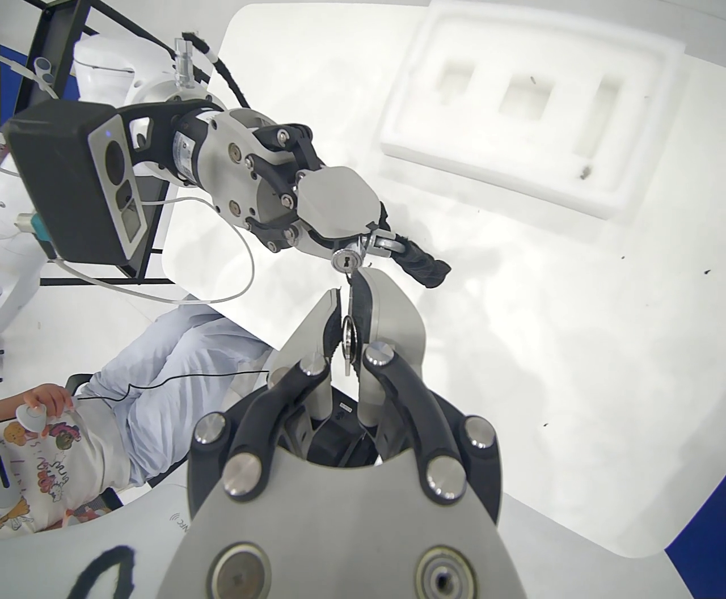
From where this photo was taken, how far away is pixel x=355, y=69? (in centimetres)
41.9 cm
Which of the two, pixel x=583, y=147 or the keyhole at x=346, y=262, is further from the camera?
pixel x=583, y=147
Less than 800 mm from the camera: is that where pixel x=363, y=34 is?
yes
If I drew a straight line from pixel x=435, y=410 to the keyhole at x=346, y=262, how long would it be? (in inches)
4.2 in
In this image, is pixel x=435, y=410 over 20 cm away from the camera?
no
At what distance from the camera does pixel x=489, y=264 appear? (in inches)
14.4 in
